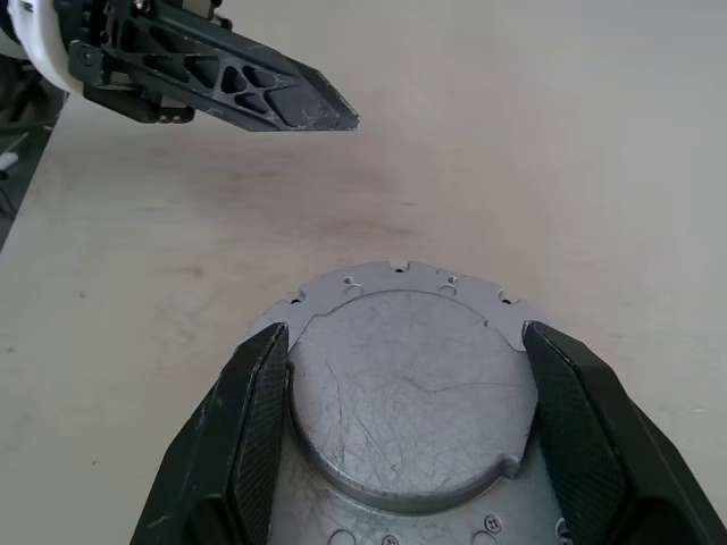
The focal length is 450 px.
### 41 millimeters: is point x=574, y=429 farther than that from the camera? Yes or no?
Yes.

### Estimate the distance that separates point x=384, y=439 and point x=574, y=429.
Around 34 millimeters.

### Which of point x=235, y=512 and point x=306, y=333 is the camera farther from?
Point x=306, y=333.

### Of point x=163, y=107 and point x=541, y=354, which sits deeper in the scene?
Point x=163, y=107.

